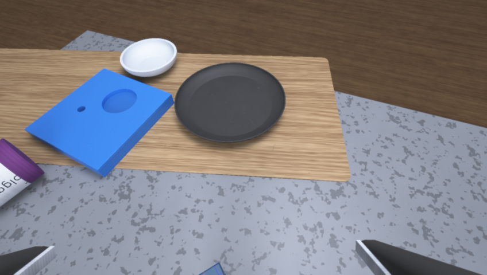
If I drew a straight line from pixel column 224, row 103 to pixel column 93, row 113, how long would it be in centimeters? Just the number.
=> 16.6
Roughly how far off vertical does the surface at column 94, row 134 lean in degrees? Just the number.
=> 90
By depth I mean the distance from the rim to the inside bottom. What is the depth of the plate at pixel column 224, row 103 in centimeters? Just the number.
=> 1.1
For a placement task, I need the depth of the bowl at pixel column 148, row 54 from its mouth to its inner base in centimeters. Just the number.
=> 2.0
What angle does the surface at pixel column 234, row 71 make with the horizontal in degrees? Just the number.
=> 25
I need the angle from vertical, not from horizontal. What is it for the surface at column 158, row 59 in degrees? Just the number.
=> 90
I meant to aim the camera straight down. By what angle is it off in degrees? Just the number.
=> 36
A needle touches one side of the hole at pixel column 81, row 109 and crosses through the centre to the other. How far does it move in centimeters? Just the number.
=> 1.0
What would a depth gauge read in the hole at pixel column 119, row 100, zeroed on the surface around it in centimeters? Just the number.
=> 0.6
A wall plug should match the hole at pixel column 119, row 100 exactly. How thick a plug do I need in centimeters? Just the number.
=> 4.5
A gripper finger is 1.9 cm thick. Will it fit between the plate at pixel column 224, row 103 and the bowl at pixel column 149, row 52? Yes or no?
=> Yes
